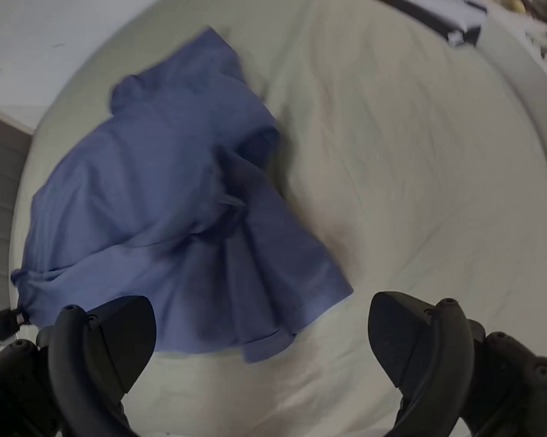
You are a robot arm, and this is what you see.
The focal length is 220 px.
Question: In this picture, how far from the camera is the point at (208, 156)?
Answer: 183 mm

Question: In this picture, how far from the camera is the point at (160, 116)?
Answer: 218 mm

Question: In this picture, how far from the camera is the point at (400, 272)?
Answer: 133 mm

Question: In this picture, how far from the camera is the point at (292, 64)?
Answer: 189 mm

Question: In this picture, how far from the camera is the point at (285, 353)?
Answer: 144 mm

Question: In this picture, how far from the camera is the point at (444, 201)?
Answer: 132 mm

